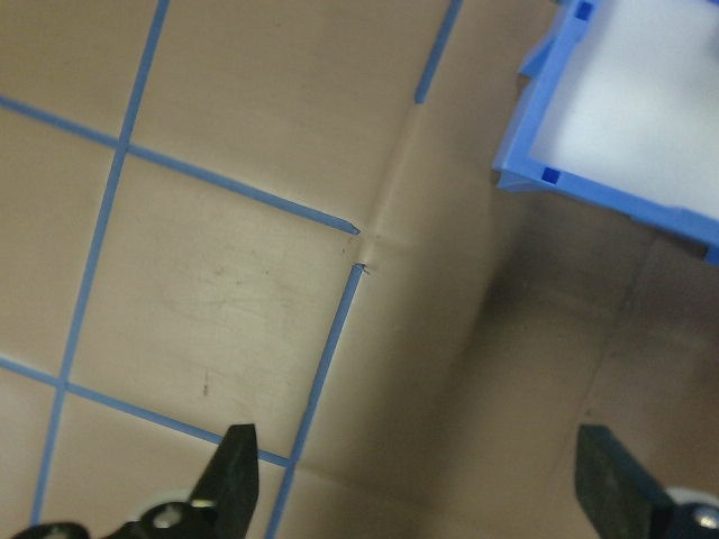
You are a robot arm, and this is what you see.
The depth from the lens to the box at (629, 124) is 17.1 in.
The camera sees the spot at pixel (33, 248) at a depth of 19.4 in.
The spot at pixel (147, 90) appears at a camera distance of 18.3 in.
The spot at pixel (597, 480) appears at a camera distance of 5.0 in.
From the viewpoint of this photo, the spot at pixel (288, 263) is 18.8 in away.
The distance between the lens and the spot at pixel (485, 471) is 19.3 in.
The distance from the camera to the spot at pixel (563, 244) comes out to 17.9 in.
